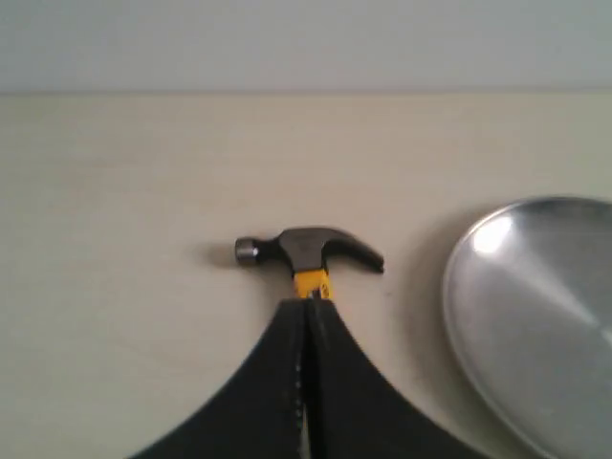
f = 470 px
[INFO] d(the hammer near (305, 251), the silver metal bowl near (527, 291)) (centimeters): 15.4
